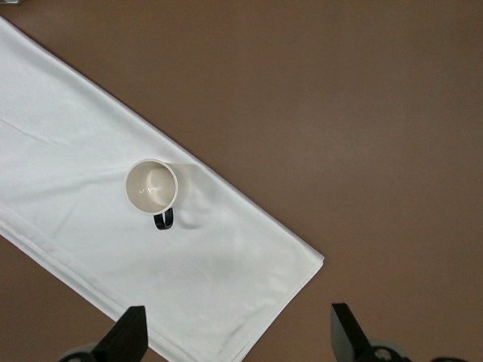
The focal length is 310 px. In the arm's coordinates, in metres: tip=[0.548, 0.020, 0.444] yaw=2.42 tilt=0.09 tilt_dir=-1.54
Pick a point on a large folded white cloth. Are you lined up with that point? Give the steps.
Large folded white cloth: pixel (81, 233)
Going straight down, the gripper lands at: (265, 224)
Error right in the picture ≈ -0.299 m
Error up in the picture ≈ -0.016 m
Picture right, in the arm's axes = (cos(yaw), sin(yaw)) = (cos(2.42), sin(2.42)) = (-0.751, 0.661)
Picture up, in the arm's axes = (-sin(yaw), cos(yaw)) = (-0.661, -0.751)
Move = error right · picture right + error up · picture up = -0.299 · (-0.751, 0.661) + (-0.016) · (-0.661, -0.751) = (0.235, -0.186) m
New position = tip + move = (0.548, 0.020) + (0.235, -0.186) = (0.783, -0.166) m
Distance to move = √(0.235² + (-0.186)²) = 0.300 m
Lined up (within 0.02 m)? 0.300 ≥ 0.02, so no
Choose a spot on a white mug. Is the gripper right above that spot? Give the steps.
White mug: pixel (152, 186)
Going straight down, the gripper lands at: (265, 224)
Error right in the picture ≈ -0.173 m
Error up in the picture ≈ 0.061 m
Picture right, in the arm's axes = (cos(yaw), sin(yaw)) = (cos(2.42), sin(2.42)) = (-0.751, 0.661)
Picture up, in the arm's axes = (-sin(yaw), cos(yaw)) = (-0.661, -0.751)
Move = error right · picture right + error up · picture up = -0.173 · (-0.751, 0.661) + 0.061 · (-0.661, -0.751) = (0.090, -0.160) m
New position = tip + move = (0.548, 0.020) + (0.090, -0.160) = (0.638, -0.140) m
Distance to move = √(0.090² + (-0.160)²) = 0.184 m
Lined up (within 0.02 m)? 0.184 ≥ 0.02, so no
